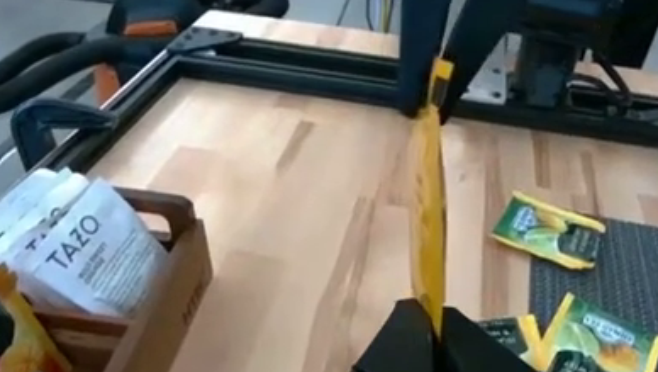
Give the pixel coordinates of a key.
can't see any key
